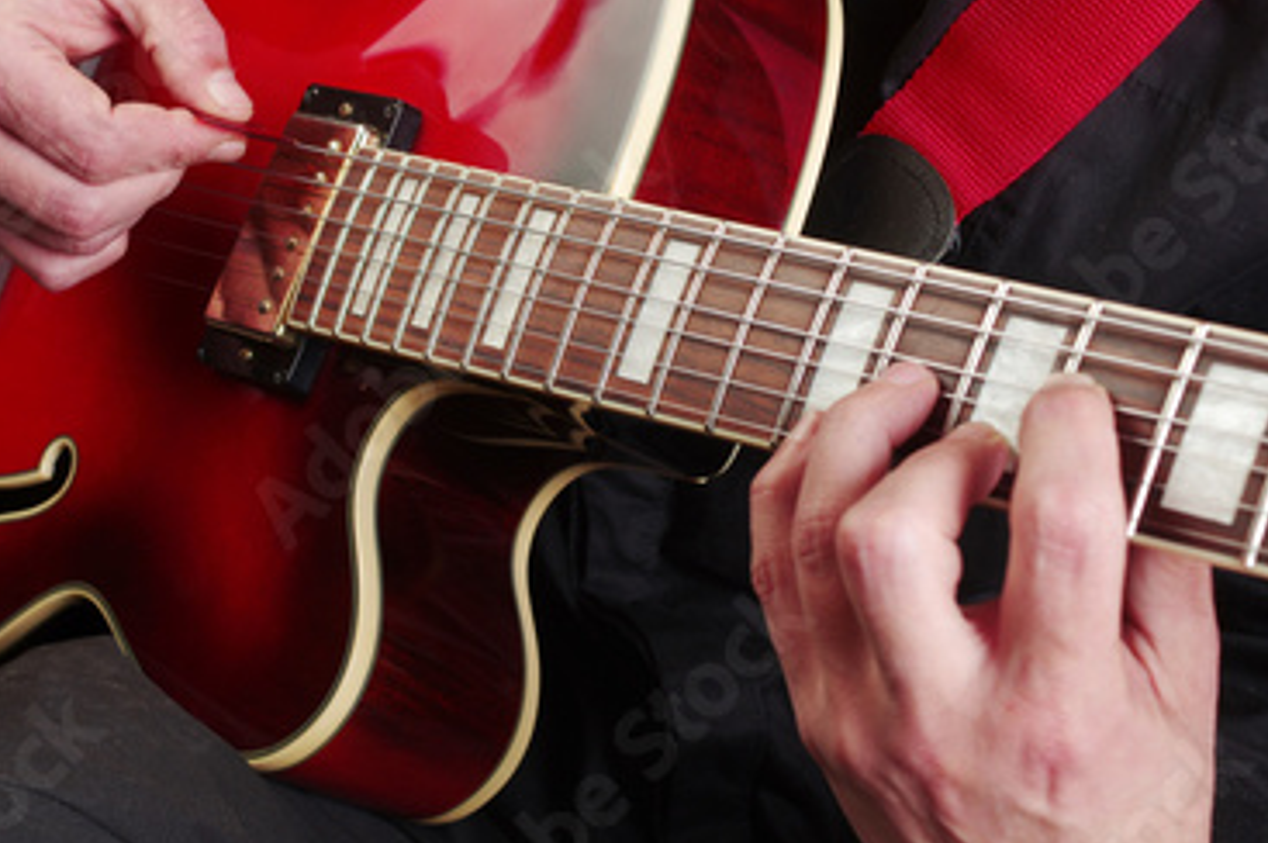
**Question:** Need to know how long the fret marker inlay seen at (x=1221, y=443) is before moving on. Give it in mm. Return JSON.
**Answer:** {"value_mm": 34}

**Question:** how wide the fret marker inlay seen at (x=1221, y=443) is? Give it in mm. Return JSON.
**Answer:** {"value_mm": 16}

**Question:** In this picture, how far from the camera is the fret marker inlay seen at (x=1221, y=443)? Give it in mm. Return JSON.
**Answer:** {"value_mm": 414}

